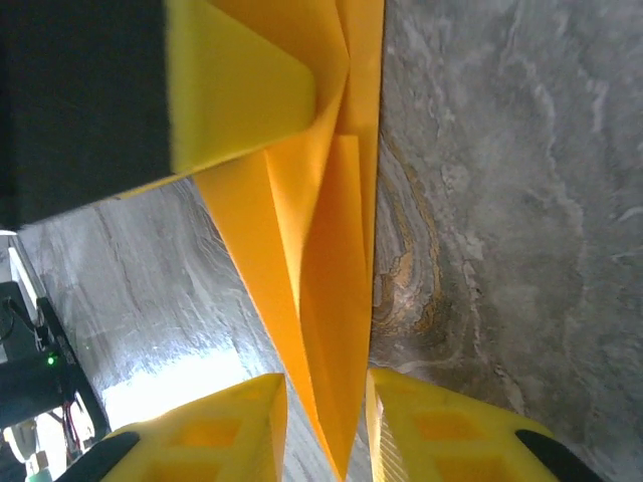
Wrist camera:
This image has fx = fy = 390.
end effector tip to the orange-yellow paper plane distance - 2 inches
